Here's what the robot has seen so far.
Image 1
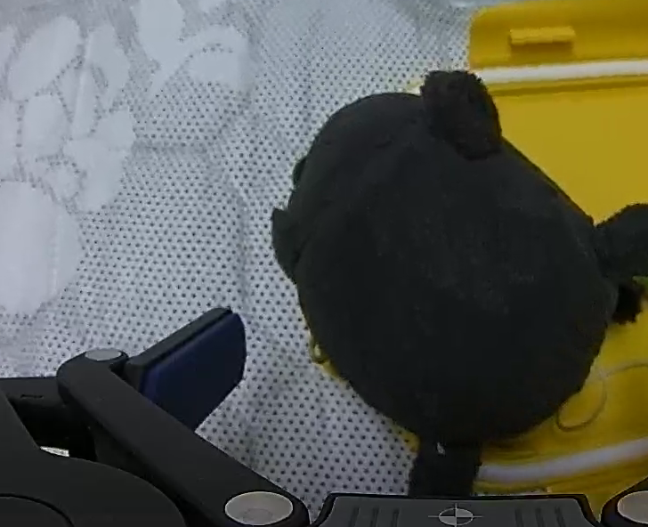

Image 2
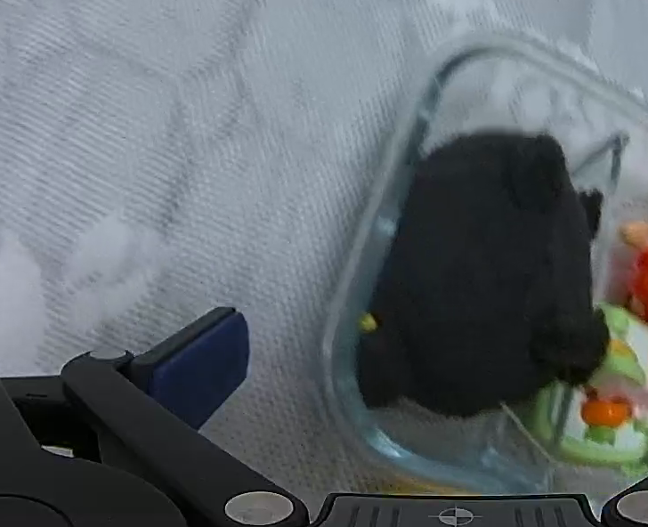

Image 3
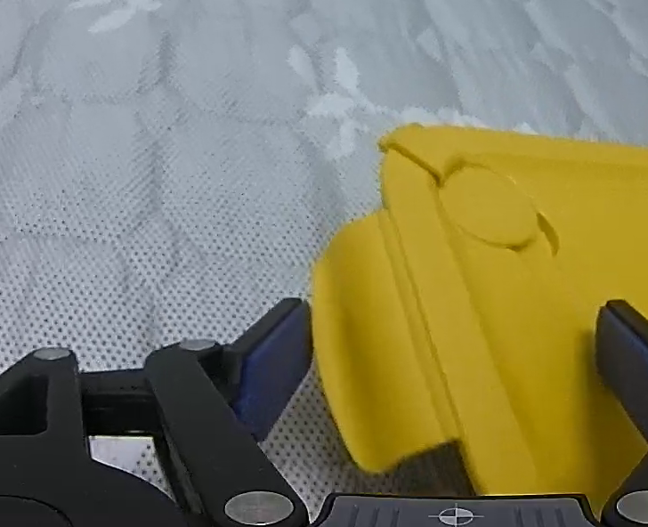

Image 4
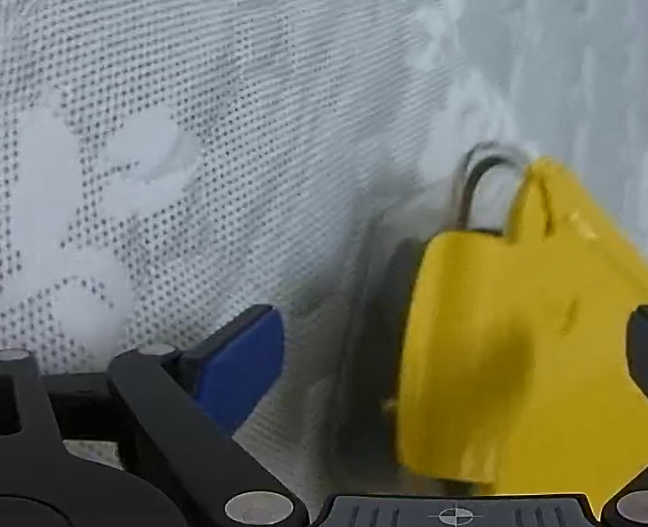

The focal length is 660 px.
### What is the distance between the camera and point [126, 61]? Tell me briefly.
The range from the camera to point [126, 61] is 0.185m.

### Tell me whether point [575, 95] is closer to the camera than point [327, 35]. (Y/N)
N

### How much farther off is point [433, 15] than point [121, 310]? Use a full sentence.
The depth of point [433, 15] minus the depth of point [121, 310] comes out to 0.121m.

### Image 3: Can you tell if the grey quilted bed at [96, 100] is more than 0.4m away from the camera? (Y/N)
N

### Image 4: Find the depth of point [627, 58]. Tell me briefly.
Point [627, 58] sits 0.482m from the camera.

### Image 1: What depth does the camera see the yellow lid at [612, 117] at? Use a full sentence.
Along the camera's viewing axis, the yellow lid at [612, 117] is 0.214m out.

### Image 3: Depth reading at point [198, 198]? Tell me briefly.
The camera depth at point [198, 198] is 0.250m.

